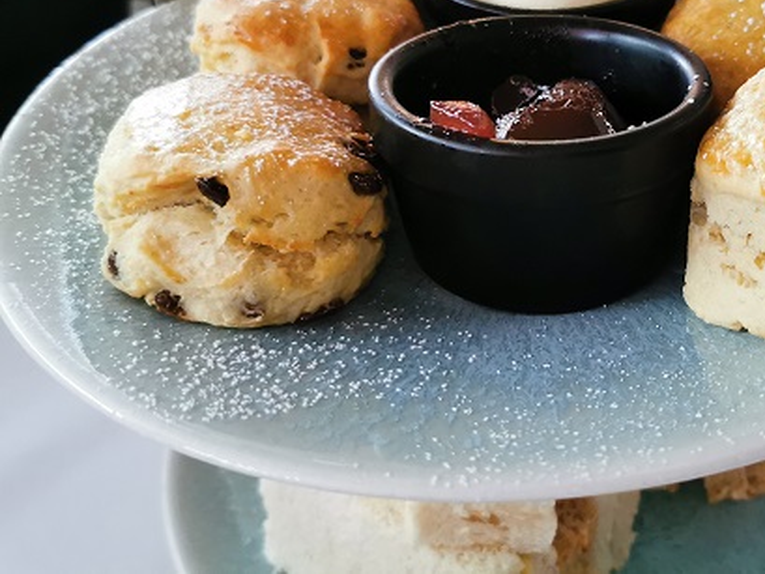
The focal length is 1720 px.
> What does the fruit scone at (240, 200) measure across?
53 mm.
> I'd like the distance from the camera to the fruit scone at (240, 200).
310 mm.
